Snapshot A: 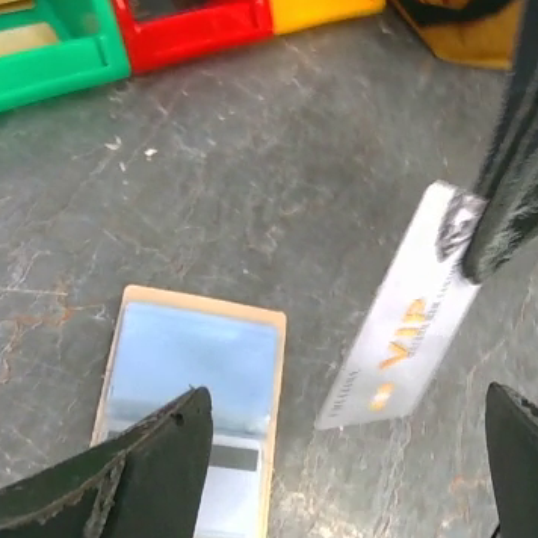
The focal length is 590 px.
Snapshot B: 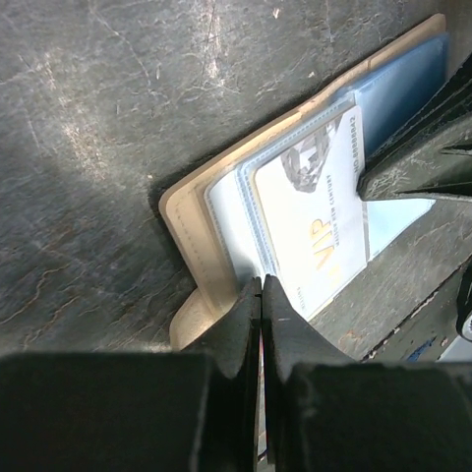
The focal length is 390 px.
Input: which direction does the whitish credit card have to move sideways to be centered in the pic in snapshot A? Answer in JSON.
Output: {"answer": "left"}
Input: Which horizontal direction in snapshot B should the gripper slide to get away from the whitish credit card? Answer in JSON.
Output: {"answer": "left"}
